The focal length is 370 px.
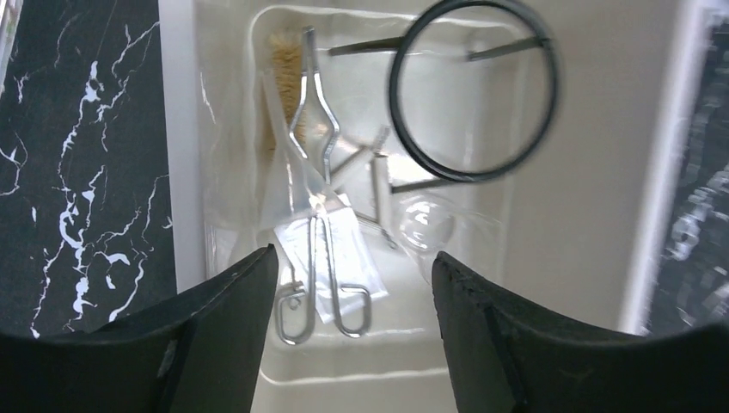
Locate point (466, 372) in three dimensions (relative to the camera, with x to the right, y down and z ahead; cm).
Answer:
(3.0, 4.4, 10.1)

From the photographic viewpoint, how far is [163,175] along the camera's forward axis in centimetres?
26.9

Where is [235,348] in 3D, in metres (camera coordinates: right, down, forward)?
(-0.033, 0.037, 0.101)

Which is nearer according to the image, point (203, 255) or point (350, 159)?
point (203, 255)

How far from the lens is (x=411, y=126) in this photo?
284mm

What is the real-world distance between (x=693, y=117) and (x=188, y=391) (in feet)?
1.426

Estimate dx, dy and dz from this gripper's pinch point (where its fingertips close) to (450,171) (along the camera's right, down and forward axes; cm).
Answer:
(4.5, -3.5, 2.3)

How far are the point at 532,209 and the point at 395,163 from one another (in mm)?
103

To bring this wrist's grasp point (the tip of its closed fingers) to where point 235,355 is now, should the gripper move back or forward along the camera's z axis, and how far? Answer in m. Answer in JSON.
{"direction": "back", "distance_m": 0.049}

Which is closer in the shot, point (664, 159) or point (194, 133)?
point (194, 133)

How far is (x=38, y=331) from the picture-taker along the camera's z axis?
0.279 metres

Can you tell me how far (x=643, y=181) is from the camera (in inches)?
6.64

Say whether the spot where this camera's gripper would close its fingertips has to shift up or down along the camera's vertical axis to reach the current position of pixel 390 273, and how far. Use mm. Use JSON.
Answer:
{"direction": "down", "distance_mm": 34}

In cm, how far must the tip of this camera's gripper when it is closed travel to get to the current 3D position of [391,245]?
15.5

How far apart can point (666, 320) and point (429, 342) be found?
0.837ft

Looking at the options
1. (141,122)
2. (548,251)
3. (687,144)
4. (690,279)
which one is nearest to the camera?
(548,251)

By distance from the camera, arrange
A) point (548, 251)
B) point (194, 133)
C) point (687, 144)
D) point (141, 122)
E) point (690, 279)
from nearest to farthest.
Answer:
point (194, 133) < point (548, 251) < point (141, 122) < point (687, 144) < point (690, 279)

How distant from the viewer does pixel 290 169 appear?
275mm

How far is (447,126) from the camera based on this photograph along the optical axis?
29.0 cm

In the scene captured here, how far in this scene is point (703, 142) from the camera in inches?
13.13

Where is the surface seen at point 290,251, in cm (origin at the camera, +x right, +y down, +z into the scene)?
(-5.1, 3.1, 28.1)

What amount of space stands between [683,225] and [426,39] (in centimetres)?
30.5

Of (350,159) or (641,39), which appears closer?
(641,39)

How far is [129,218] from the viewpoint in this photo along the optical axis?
272 mm

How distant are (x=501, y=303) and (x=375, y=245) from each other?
21.1 centimetres

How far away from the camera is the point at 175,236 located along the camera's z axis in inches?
5.49

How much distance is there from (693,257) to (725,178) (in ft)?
0.260
